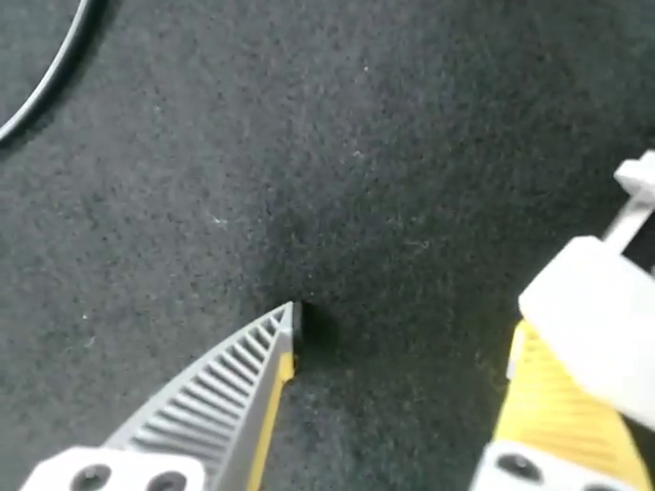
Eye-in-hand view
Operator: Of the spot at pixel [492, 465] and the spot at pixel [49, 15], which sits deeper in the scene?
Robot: spot at pixel [49, 15]
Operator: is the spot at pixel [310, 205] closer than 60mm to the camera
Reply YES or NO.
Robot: NO
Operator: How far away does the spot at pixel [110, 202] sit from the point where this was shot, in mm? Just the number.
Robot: 138
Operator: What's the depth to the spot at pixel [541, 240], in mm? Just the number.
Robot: 128
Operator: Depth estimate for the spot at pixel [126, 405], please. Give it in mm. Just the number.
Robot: 147
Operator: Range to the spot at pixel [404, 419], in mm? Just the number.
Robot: 138
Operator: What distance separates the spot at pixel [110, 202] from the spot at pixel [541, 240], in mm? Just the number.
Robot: 124
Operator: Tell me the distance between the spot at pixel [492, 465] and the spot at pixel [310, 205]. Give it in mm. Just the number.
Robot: 82
